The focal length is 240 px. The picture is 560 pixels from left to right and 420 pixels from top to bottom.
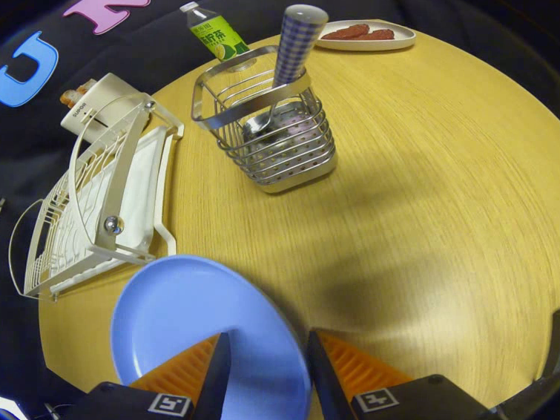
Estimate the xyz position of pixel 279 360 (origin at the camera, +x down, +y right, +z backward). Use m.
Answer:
(0.104, 0.001, -0.122)

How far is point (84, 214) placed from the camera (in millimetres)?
334

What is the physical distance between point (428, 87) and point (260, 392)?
14.10 inches

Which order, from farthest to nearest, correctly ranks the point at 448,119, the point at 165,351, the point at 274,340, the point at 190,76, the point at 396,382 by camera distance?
1. the point at 190,76
2. the point at 448,119
3. the point at 165,351
4. the point at 274,340
5. the point at 396,382

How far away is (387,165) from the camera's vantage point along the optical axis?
0.18 m

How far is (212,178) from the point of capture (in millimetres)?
249

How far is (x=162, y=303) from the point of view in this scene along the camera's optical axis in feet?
0.57

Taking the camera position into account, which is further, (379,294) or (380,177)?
(380,177)

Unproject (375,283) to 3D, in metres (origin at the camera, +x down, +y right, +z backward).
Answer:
(0.052, 0.061, -0.139)

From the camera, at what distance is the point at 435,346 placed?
0.333 feet

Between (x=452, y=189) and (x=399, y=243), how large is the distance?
65 millimetres

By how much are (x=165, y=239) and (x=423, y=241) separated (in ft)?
0.74

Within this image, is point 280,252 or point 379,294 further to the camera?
point 280,252

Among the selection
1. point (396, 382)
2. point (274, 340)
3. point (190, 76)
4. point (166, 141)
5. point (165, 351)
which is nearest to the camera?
point (396, 382)

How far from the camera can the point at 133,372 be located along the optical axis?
0.463 ft

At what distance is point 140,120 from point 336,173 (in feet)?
0.77

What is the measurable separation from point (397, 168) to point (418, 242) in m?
0.07

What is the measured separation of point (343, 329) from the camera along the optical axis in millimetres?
131

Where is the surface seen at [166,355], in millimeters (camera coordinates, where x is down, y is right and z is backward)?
(137, -95, -151)

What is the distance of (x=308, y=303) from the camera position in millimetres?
150

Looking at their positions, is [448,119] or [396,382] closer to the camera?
[396,382]

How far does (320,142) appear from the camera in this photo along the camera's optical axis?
158 mm

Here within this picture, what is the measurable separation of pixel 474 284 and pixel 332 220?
0.374 feet
